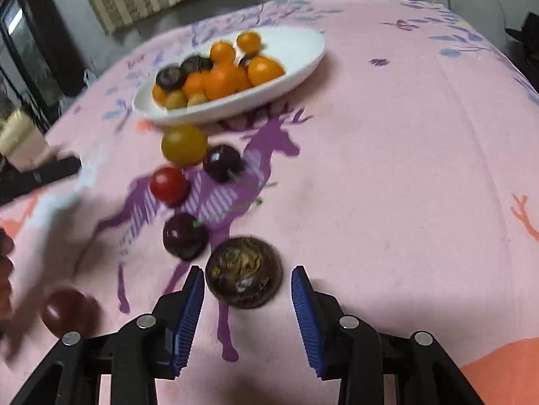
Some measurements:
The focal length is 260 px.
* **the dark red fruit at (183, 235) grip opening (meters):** 0.030
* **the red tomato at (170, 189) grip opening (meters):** 0.032
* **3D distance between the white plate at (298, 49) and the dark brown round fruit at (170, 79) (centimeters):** 17.5
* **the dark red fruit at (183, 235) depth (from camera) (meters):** 0.159
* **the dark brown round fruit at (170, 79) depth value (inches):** 10.2
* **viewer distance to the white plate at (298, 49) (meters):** 0.297
